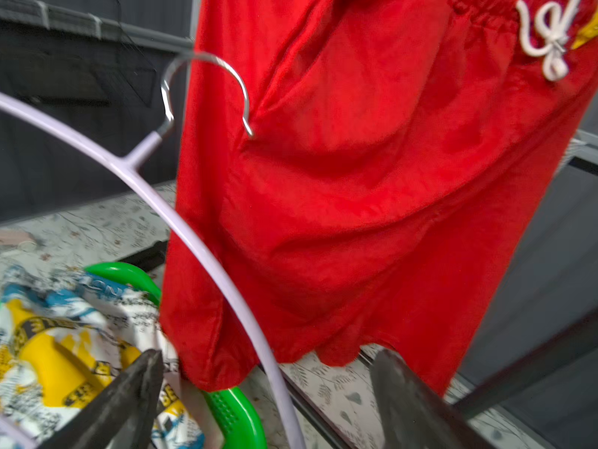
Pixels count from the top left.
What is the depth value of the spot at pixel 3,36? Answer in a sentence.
The distance between the lens and the spot at pixel 3,36 is 0.382 m.
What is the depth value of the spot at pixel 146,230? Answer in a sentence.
The distance between the lens and the spot at pixel 146,230 is 0.589 m.
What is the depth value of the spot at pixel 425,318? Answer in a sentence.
The distance between the lens and the spot at pixel 425,318 is 0.410 m.
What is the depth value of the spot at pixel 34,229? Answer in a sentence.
The distance between the lens and the spot at pixel 34,229 is 0.479 m.
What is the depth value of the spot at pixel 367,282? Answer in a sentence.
The distance between the lens and the spot at pixel 367,282 is 0.349 m.
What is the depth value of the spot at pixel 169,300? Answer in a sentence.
The distance between the lens and the spot at pixel 169,300 is 0.271 m.
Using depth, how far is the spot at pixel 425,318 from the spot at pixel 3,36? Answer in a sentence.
As the crow flies, the spot at pixel 425,318 to the spot at pixel 3,36 is 0.842 m.
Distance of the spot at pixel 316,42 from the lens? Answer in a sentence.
The spot at pixel 316,42 is at a depth of 0.181 m.
